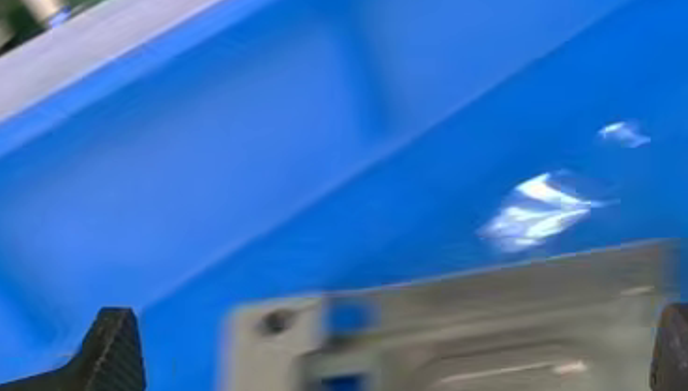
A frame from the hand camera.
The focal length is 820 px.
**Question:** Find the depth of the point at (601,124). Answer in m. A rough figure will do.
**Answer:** 0.27 metres.

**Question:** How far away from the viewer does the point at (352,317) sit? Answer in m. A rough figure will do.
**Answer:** 0.24 metres.

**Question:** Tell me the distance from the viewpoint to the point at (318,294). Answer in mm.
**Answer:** 250 millimetres.

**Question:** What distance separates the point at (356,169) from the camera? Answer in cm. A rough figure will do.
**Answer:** 28 centimetres.

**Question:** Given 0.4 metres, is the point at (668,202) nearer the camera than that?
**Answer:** Yes.

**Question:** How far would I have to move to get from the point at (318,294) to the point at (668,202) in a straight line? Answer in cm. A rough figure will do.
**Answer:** 11 centimetres.

